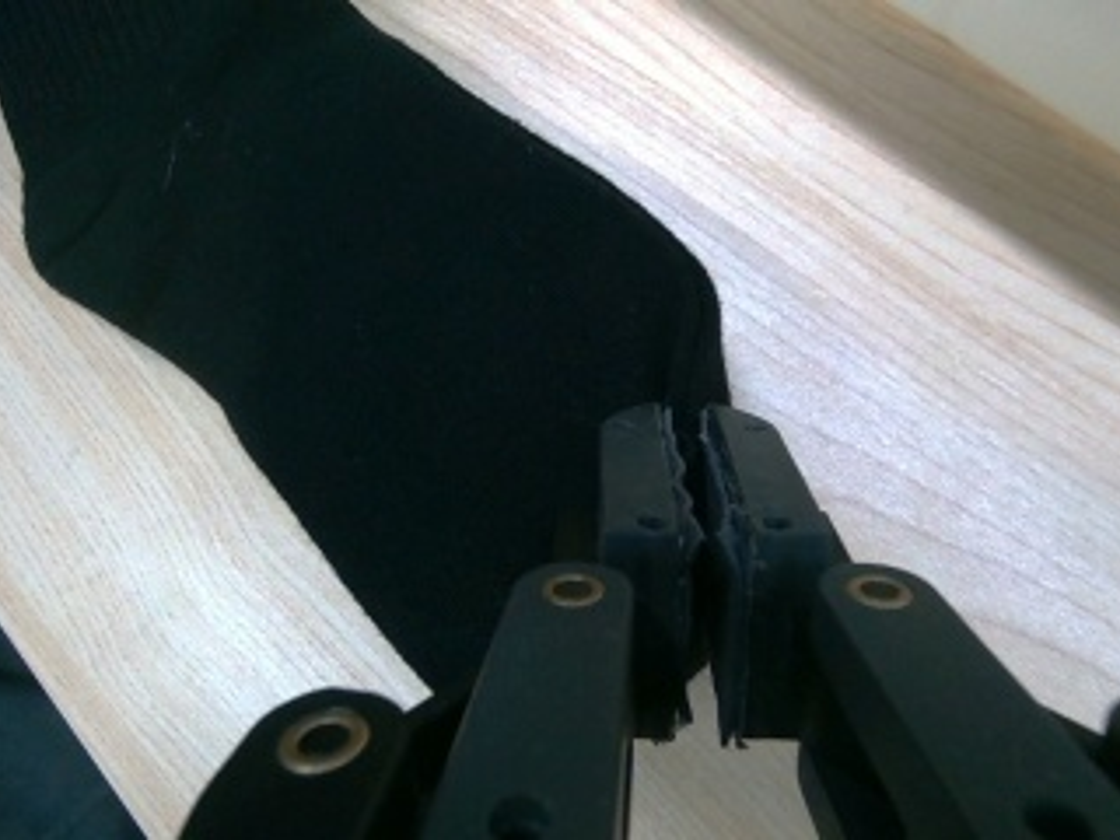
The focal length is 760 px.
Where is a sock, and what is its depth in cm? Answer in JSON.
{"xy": [421, 299], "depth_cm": 14.3}
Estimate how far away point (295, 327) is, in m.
0.15
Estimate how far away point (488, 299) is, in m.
0.14
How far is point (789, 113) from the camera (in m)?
0.15
